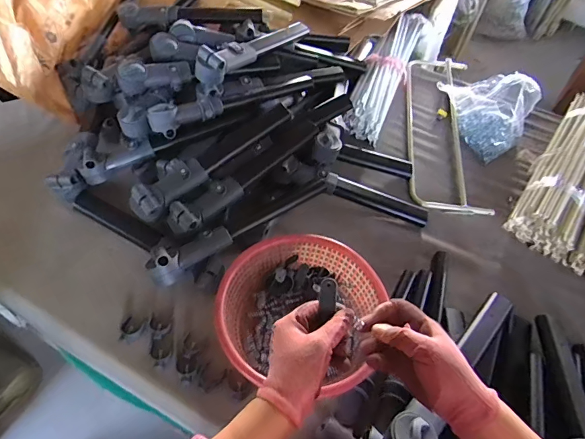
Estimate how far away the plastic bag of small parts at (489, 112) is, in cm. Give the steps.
Edge pixels: (437, 88), (541, 89)
Physical span ≈ 29.8 cm
Apparent span = √((541 − 437)² + (89 − 88)²) = 104 px
Focal length ≈ 400 px
Depth = focal length × physical span / apparent span = 400 × 29.8 / 104 = 114.6 cm
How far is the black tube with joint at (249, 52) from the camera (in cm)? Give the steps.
Edge pixels: (198, 81), (302, 23)
Physical span ≈ 30.2 cm
Apparent span = √((302 − 198)² + (81 − 23)²) = 119 px
Depth = focal length × physical span / apparent span = 400 × 30.2 / 119 = 101.5 cm
